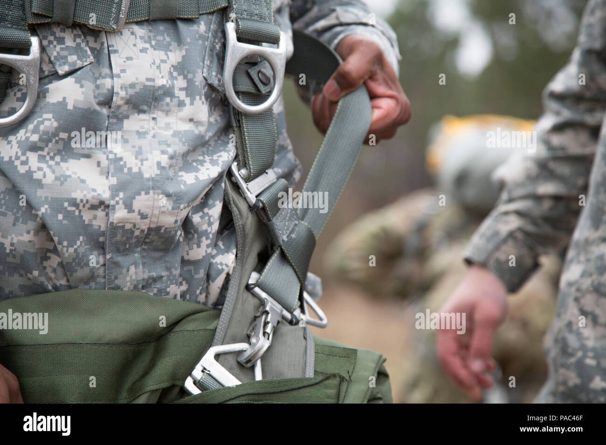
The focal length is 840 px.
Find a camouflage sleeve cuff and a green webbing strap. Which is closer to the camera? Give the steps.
Camouflage sleeve cuff: at (502, 255), depth ≈ 136.8 cm
Green webbing strap: at (317, 177), depth ≈ 97.2 cm
Depths: 97.2 < 136.8
Closer to the camera: green webbing strap
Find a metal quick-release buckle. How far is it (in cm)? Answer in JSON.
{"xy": [272, 319], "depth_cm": 89.0}
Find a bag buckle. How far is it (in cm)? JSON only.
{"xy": [244, 52], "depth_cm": 86.5}
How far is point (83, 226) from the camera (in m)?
0.83
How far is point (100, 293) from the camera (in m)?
0.84
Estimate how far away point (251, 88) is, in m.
0.88
